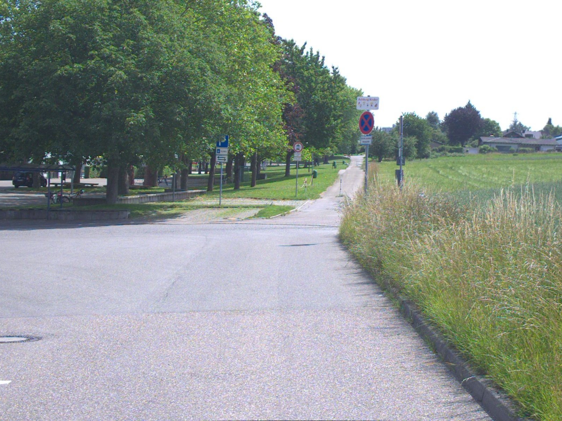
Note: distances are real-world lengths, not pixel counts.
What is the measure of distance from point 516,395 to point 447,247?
5.88 m

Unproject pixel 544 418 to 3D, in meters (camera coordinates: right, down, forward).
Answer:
(1.56, 1.22, 7.11)

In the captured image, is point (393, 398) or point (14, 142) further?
point (14, 142)

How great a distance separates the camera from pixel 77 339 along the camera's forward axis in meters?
12.6

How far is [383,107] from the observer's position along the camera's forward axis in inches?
1184

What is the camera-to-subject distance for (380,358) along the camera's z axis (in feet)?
35.7

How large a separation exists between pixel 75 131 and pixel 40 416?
44466 mm

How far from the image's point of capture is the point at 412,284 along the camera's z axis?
596 inches

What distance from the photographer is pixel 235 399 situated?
8.83 meters

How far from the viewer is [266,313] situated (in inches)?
585

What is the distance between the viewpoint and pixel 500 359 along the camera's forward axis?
28.9ft

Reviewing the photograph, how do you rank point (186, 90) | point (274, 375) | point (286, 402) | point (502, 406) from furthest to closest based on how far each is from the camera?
point (186, 90) → point (274, 375) → point (286, 402) → point (502, 406)

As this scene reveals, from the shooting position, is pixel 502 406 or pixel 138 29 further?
pixel 138 29

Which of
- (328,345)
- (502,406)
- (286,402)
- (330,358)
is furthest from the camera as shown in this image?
(328,345)

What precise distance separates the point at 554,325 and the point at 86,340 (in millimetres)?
6173

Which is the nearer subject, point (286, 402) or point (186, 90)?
point (286, 402)

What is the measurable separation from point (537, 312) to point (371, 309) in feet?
24.8

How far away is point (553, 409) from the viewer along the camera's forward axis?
713 cm

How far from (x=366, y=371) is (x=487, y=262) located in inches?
55.9

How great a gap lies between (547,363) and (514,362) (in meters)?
0.89

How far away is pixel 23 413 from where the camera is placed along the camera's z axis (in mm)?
8167

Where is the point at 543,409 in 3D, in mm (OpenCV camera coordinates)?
(1573, 1184, 7192)

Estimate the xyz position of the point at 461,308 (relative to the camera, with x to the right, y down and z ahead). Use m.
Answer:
(1.58, 0.86, 10.51)
